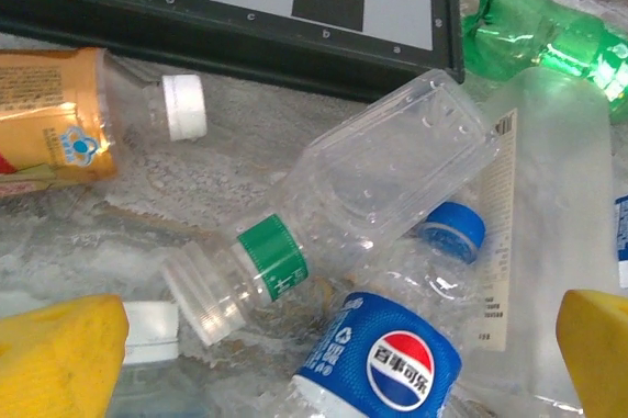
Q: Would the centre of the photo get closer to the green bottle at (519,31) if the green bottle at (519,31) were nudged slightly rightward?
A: no
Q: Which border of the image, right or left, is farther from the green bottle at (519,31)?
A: left
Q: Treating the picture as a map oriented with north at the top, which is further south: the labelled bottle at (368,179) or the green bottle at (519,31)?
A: the labelled bottle
